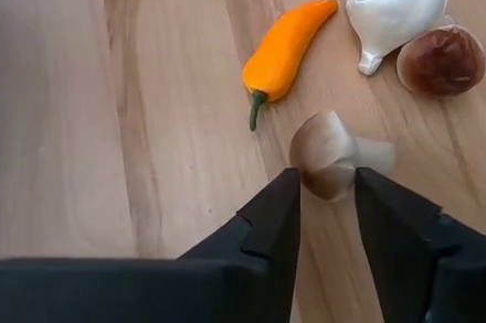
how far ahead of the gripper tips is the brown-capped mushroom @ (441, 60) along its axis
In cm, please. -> Moving straight along its axis, the tool tip reaches the level of the brown-capped mushroom @ (441, 60) after 2.4 cm.
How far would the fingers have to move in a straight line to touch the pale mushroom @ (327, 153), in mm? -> The pale mushroom @ (327, 153) sits 11 mm from the gripper's fingertips.
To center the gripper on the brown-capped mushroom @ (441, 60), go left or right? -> Relative to the end effector, the brown-capped mushroom @ (441, 60) falls on the right.
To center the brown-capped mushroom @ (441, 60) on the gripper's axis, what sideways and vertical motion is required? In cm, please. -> The sideways and vertical offset from the gripper's axis to the brown-capped mushroom @ (441, 60) is 3.9 cm to the right and 3.6 cm up.
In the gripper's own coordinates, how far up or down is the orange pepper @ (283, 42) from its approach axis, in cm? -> The up/down move of the end effector in its own frame that lines it up with the orange pepper @ (283, 42) is 4.1 cm up.
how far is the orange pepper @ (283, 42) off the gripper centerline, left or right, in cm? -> The TCP must translate sideways to align with the orange pepper @ (283, 42), by 1.4 cm to the left.
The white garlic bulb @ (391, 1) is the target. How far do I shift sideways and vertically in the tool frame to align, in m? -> The alignment correction needed for the white garlic bulb @ (391, 1) in the gripper's own frame is 0.021 m to the right and 0.055 m up.
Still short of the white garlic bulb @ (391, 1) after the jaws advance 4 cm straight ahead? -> nope
